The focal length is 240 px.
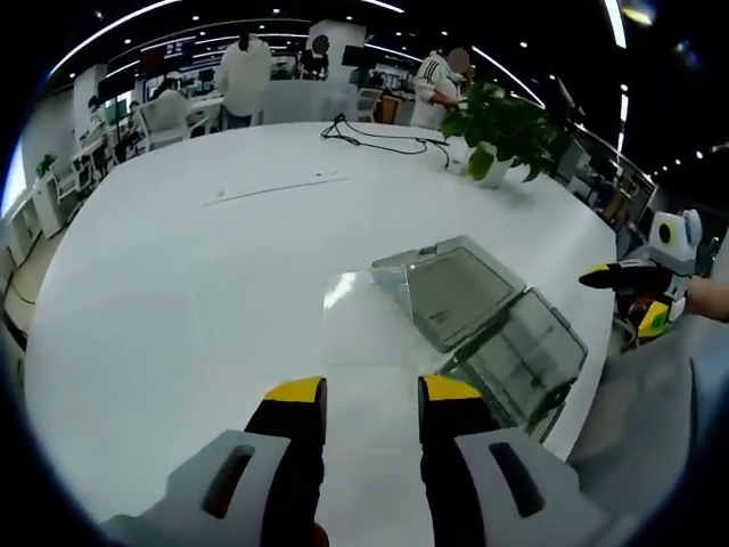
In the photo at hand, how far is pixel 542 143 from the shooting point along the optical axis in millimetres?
449

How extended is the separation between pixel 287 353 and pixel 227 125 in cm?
247.1

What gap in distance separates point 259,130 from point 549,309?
0.947 metres

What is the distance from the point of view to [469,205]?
1.572ft

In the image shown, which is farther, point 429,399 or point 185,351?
point 185,351

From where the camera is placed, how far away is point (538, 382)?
20.0cm

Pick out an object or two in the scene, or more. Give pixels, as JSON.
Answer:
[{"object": "clear divider", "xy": [365, 305]}]

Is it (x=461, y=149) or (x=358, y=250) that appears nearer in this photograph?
(x=358, y=250)

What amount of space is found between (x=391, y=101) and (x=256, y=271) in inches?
170.53

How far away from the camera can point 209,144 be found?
0.557m

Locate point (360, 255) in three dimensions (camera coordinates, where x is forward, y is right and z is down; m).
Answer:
(0.295, -0.012, -0.020)

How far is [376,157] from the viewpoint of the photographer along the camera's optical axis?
0.585 m

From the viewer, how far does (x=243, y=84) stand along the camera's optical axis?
126.9 centimetres

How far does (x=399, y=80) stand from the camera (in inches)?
143.63

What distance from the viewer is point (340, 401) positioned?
169 millimetres

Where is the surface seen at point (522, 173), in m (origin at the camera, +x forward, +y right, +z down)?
(0.988, 0.786, -0.510)

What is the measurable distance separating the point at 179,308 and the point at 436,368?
10.41 inches

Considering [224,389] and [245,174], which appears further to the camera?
[245,174]
